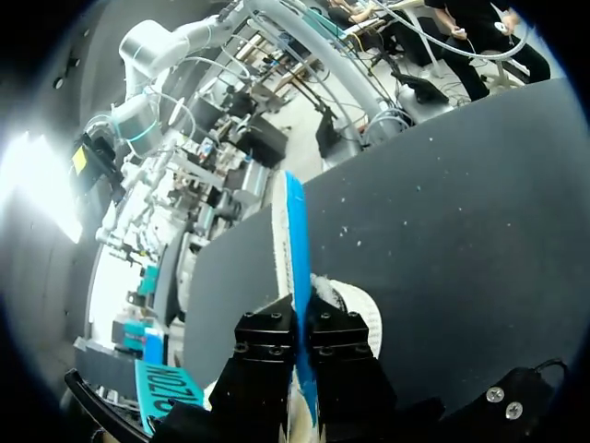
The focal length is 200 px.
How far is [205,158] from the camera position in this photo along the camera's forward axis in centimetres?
201.3

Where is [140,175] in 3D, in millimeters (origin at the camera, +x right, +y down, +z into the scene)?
(-1200, -383, 1053)

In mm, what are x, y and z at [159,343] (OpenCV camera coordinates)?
(-901, 745, 830)

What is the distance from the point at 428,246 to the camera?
0.434 ft

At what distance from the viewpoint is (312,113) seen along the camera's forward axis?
2.141 metres

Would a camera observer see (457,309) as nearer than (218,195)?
Yes

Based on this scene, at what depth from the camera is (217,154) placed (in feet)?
6.748

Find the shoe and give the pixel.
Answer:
(357, 309)

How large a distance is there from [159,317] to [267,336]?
1420 millimetres

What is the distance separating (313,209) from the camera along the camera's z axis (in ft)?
0.821

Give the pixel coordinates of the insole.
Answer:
(292, 248)

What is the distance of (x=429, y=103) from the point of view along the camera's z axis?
2.064ft

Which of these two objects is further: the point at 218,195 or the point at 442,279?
the point at 218,195

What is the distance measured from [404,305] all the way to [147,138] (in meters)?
0.602

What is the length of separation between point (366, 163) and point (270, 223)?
0.579 feet

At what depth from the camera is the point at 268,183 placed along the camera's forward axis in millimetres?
2072

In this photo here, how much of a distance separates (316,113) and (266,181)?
1.024 metres

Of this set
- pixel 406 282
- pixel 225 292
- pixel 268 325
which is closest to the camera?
pixel 268 325

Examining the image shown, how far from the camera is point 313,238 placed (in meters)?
0.230
